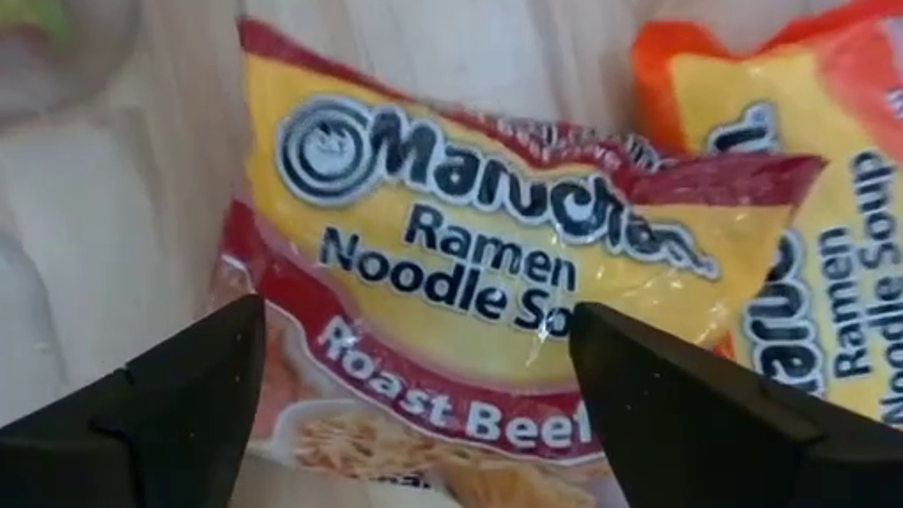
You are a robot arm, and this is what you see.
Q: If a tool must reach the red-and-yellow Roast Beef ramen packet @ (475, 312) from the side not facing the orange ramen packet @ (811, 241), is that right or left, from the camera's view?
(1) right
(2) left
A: 2
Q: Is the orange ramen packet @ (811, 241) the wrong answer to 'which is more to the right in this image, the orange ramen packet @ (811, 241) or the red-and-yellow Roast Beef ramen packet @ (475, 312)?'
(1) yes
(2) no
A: 2
